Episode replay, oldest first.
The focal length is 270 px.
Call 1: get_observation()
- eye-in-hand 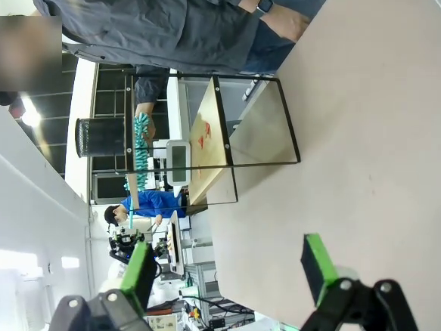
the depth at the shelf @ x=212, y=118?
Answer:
The shelf @ x=212, y=118 appears at a camera distance of 0.58 m.
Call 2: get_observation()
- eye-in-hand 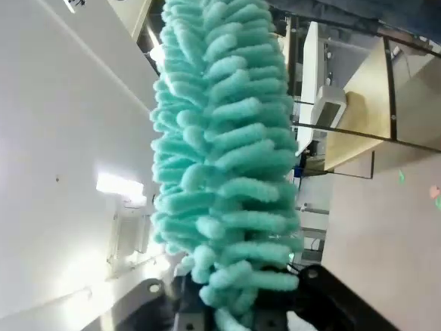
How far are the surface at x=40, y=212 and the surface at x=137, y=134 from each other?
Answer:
The direct distance between the surface at x=40, y=212 and the surface at x=137, y=134 works out to 1.69 m.
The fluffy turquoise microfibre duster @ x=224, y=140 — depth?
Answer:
The image puts the fluffy turquoise microfibre duster @ x=224, y=140 at a depth of 0.10 m.
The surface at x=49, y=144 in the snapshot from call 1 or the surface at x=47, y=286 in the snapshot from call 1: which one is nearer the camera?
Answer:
Looking at the surface at x=49, y=144 in the snapshot from call 1 and the surface at x=47, y=286 in the snapshot from call 1, the camera sits closer to the surface at x=47, y=286 in the snapshot from call 1.
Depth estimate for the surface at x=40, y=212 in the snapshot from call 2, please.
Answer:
Looking through the camera, the surface at x=40, y=212 in the snapshot from call 2 is about 1.72 m away.
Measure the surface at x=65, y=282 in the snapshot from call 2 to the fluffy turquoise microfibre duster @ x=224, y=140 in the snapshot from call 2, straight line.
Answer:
A straight line from the surface at x=65, y=282 in the snapshot from call 2 to the fluffy turquoise microfibre duster @ x=224, y=140 in the snapshot from call 2 would be 2.53 m long.
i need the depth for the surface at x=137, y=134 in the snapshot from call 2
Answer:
The camera depth at the surface at x=137, y=134 in the snapshot from call 2 is 3.19 m.
